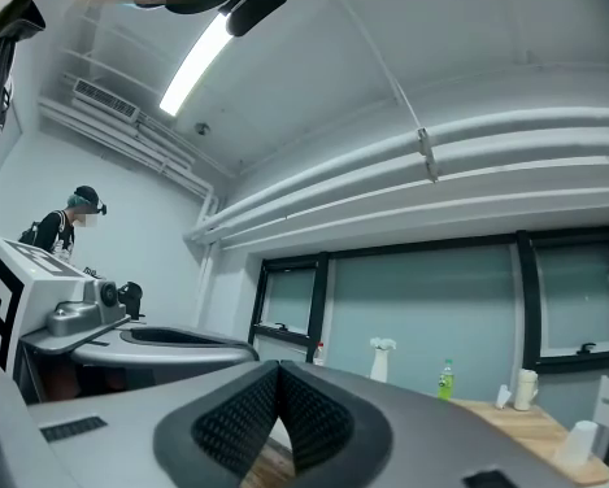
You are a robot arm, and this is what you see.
Comparing how far the spot at (340, 297) and the spot at (188, 268) are from the camera, the nearer is the spot at (340, 297).
From the viewpoint of this photo, the spot at (382, 226) is 147 centimetres away.
Measured from the camera, the spot at (256, 343) is 216 centimetres away.
